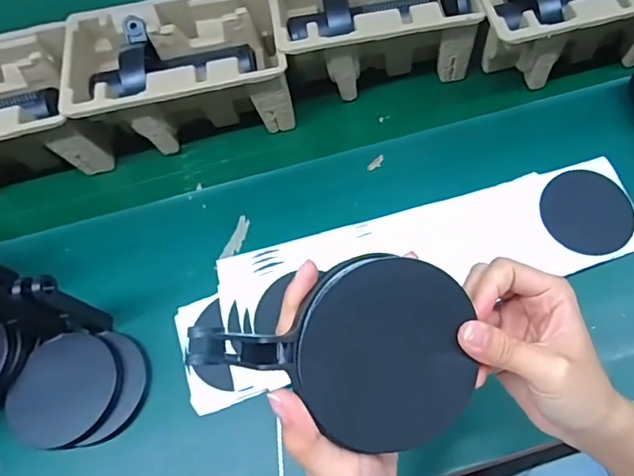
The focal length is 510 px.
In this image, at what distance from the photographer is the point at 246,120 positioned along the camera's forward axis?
2.135 ft

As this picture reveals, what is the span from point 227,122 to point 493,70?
33.0 centimetres

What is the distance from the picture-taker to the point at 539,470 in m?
0.552

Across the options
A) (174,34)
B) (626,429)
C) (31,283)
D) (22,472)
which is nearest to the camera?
(626,429)

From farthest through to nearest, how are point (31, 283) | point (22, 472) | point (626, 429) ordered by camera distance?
1. point (22, 472)
2. point (31, 283)
3. point (626, 429)

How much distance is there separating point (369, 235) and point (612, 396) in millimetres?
288

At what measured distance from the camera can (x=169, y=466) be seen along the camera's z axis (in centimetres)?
48.2

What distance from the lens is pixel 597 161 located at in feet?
1.611

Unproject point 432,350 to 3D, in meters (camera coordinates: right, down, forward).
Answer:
(0.061, 0.058, 0.260)

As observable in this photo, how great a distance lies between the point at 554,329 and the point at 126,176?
1.773 ft

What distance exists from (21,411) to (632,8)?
27.78 inches

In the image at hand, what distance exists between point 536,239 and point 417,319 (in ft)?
0.897

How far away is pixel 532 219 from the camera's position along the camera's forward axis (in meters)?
0.476

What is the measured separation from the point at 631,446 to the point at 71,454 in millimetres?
466

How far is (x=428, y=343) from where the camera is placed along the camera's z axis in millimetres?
259

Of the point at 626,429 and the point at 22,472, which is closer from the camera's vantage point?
the point at 626,429

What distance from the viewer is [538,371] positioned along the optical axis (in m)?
0.252

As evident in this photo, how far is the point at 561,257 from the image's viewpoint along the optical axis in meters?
0.461

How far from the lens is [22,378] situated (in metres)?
0.523

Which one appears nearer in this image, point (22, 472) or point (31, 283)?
point (31, 283)

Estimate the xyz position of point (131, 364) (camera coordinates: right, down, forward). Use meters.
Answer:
(-0.169, 0.118, 0.521)

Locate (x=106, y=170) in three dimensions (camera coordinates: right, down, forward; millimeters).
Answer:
(-240, -81, 642)

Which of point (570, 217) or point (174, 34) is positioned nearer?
point (570, 217)
